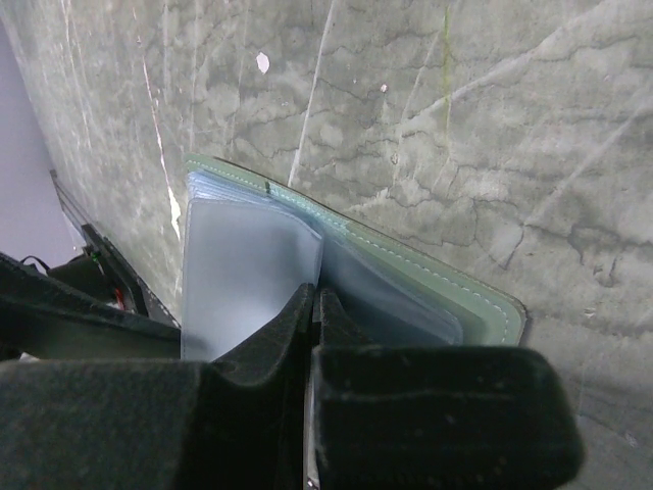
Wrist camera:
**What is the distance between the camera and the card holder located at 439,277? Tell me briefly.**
It's 0.110 metres away.

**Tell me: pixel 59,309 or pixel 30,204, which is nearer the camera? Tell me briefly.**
Going with pixel 59,309.

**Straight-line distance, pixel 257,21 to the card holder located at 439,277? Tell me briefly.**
I'd say 0.102 metres.

